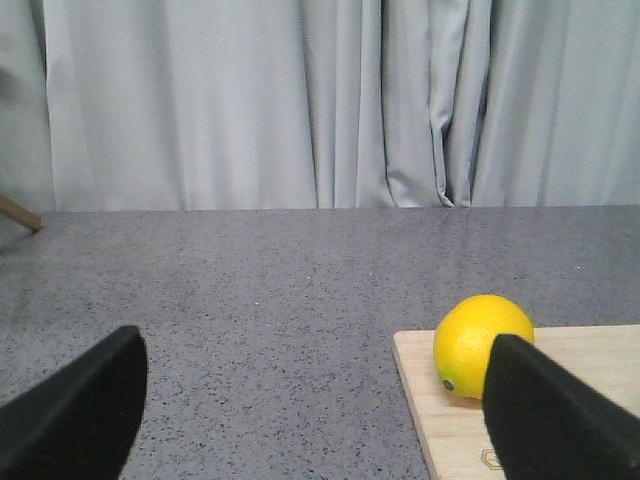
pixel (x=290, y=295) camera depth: 21.4 inches
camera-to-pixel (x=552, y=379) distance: 3.5 inches
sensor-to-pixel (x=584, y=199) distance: 31.1 inches
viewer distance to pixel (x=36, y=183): 28.0 inches
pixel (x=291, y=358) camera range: 17.9 inches
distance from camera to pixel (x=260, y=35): 25.5 inches
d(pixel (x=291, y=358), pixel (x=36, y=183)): 19.2 inches
